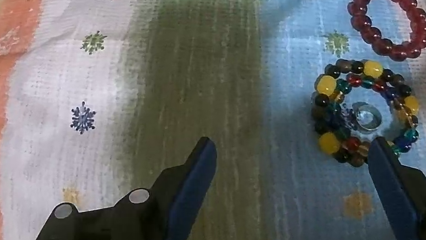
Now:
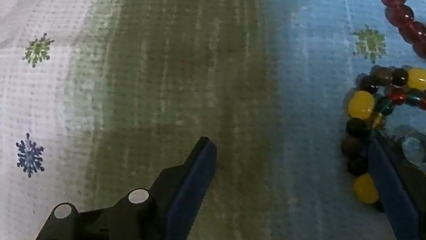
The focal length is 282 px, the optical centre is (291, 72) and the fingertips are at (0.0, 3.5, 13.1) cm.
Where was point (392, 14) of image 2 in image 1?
[355, 22]
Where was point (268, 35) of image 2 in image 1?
[262, 36]
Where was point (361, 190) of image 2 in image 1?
[324, 145]
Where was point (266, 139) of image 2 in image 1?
[259, 106]
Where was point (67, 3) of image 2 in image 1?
[114, 10]
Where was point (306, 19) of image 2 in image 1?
[289, 25]
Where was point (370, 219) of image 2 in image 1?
[331, 167]
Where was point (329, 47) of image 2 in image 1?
[306, 45]
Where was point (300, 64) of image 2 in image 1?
[285, 56]
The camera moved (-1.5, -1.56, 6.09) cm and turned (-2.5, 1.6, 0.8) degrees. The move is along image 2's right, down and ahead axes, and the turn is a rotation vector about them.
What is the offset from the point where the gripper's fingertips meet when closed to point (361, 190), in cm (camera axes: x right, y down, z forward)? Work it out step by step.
In image 1: (324, 145)
Lens distortion: too large to triangulate
Estimated depth: about 11.7 cm
Right of the camera: about 3.2 cm
Down from the camera: about 5.4 cm
Offset = (right, down, depth) - fingertips = (3.2, 5.4, 11.7) - (0.0, 3.5, 13.1) = (3.2, 1.9, -1.4) cm
Between the fingers? maybe
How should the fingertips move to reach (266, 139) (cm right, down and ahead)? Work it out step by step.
In image 1: (259, 106)
Lens distortion: small
Without the rotation = (259, 106) rotated by (2.5, -1.6, -0.8) degrees = (252, 94)
Shift in y = 94 - 139 = -45 px
Pixels from centre = 94 - 72 = 22 px
Depth = (focal length * move down - pixels from centre * move ahead) / shift = (282 * (-1.56) - 22 * 6.09) / (-45) = (-439.92 - 133.98) / (-45) = -573.9 / (-45) = 12.8 cm
Right of the camera = (x - centre x) * depth / focal length = (266 - 291) * 12.8 / 282 = -1.1 cm
Down from the camera = (y - centre y) * depth / focal length = (139 - 72) * 12.8 / 282 = 3.0 cm
Offset = (right, down, depth) - fingertips = (-1.1, 3.0, 12.8) - (0.0, 3.5, 13.1) = (-1.1, -0.5, -0.3) cm
Between the fingers? yes
